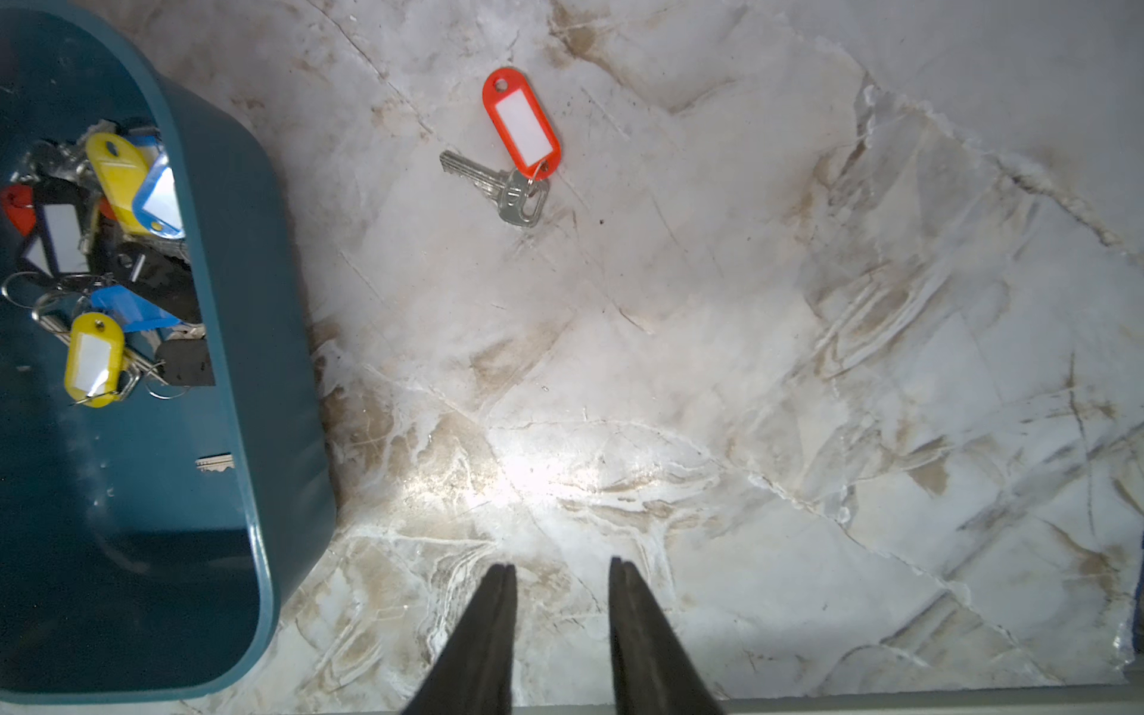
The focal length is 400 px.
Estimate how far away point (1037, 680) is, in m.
0.222
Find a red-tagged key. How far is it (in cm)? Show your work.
Pixel: (514, 110)
Edge pixels: (500, 135), (542, 112)
Apparent size = √((542 - 500)² + (135 - 112)²) = 48 px
Real size ≈ 2.2 cm
Distance = focal length × real size / apparent size = 400 × 2.2 / 48 = 18.3 cm
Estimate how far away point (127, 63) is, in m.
0.127
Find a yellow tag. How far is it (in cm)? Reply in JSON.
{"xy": [117, 159], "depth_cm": 17.6}
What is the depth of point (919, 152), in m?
0.182
